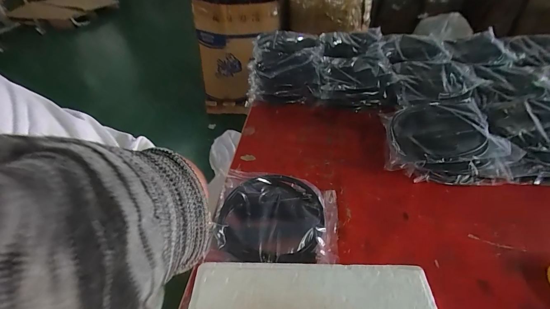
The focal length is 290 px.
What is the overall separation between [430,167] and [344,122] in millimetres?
339

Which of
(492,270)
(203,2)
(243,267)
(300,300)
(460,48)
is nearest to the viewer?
(300,300)

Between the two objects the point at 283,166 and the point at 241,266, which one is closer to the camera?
the point at 241,266

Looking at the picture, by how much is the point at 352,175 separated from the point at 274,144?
272mm

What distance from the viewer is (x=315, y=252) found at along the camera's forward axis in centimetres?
60.8

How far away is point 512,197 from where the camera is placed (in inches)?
30.24

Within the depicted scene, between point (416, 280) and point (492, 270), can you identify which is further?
point (492, 270)

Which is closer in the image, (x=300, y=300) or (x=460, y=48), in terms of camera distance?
(x=300, y=300)

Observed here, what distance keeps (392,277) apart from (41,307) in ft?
1.910

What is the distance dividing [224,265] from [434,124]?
0.724 meters

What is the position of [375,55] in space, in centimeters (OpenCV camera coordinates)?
(44.6, -43.7, 128.9)

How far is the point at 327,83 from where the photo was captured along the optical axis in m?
1.041

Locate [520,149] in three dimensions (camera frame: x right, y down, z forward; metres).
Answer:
(0.664, -0.013, 0.789)

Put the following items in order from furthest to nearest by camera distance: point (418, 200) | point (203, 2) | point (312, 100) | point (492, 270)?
point (203, 2), point (312, 100), point (418, 200), point (492, 270)

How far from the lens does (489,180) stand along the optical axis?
0.803 m

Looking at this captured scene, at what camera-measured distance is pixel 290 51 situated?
4.211 ft

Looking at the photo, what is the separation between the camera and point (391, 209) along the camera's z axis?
74.5 centimetres

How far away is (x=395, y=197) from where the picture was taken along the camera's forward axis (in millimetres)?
765

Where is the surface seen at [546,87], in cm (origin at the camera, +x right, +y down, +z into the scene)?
(93.0, -22.8, 100.0)

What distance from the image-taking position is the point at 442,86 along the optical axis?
1.014 metres

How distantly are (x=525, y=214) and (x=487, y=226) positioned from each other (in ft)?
0.405

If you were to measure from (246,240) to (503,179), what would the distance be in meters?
0.711

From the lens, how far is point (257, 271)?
1.793 feet
